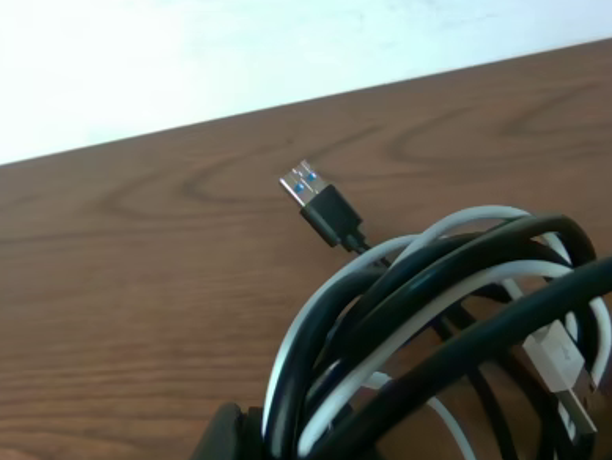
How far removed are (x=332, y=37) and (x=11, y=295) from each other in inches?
15.09

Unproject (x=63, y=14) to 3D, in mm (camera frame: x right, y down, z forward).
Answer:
(-220, -195, 461)

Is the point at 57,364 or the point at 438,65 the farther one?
the point at 438,65

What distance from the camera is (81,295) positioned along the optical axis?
434 mm

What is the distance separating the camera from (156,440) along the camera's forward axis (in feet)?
1.119

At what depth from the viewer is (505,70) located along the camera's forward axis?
526mm

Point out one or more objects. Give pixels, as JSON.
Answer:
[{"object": "white plug", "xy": [564, 359]}, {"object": "black USB plug", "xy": [318, 204]}]

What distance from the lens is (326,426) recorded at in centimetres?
7.7

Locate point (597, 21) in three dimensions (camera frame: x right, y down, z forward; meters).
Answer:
(0.284, -0.204, 0.514)

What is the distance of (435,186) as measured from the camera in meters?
0.445

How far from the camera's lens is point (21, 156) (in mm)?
572

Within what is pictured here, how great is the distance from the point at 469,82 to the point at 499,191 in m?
0.149

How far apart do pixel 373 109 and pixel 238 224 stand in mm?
186

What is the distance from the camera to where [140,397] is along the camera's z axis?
36.3 centimetres

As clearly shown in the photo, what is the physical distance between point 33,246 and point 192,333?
0.682ft

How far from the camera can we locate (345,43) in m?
0.506

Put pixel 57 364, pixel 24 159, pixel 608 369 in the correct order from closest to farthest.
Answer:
pixel 608 369, pixel 57 364, pixel 24 159

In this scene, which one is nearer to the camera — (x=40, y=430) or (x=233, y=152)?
(x=40, y=430)
